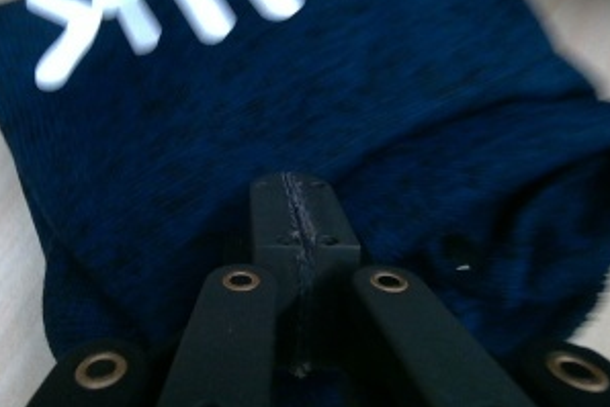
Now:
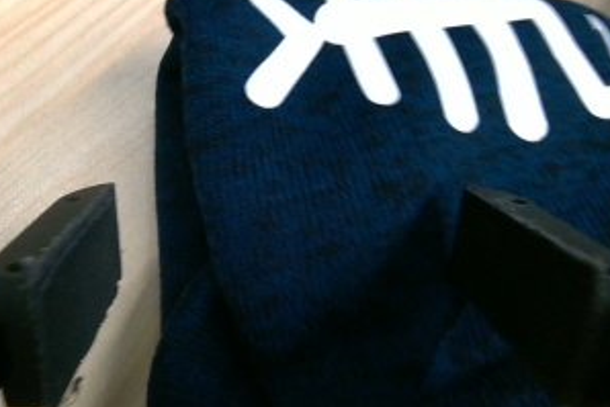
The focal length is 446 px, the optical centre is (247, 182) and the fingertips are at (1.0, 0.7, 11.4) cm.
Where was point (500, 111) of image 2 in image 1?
[252, 8]
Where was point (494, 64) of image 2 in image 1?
out of view
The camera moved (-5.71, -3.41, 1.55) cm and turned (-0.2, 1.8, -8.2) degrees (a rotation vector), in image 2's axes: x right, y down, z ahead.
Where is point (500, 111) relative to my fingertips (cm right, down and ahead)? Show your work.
Same point in image 1: (252, 8)
Lens distortion: small
Without the rotation = (252, 8) rotated by (0.2, -1.8, 8.2) degrees = (263, 8)
Disparity in x = 263 - 500 = -237 px
Pixels from centre = 263 - 247 = 16 px
Depth = (focal length · move right - pixels from centre · move ahead) / disparity = (446 · (-5.71) - 16 · 1.55) / (-237) = (-2546.66 - 24.8) / (-237) = -2571.46 / (-237) = 10.9 cm
Right of the camera = (x - centre x) · depth / focal length = (500 - 247) · 10.9 / 446 = 6.2 cm
Down from the camera = (y - centre y) · depth / focal length = (111 - 182) · 10.9 / 446 = -1.7 cm
From the fingertips = (right, down, depth) - fingertips = (6.2, -1.7, 10.9) - (1.0, 0.7, 11.4) = (5.2, -2.4, -0.5) cm
If I closed now, would that point be between the fingertips? no
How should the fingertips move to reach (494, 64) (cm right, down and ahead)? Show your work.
Same point in image 1: out of view, so can't triangulate
Depth by eye ≈ 12.1 cm
Right of the camera = (x - centre x) · depth / focal length = (494 - 247) · 12.1 / 446 = 6.7 cm
Down from the camera = (y - centre y) · depth / focal length = (64 - 182) · 12.1 / 446 = -3.2 cm
From the fingertips = (right, down, depth) - fingertips = (6.7, -3.2, 12.1) - (1.0, 0.7, 11.4) = (5.7, -3.9, 0.7) cm
If I closed now, would that point be between the fingertips? no
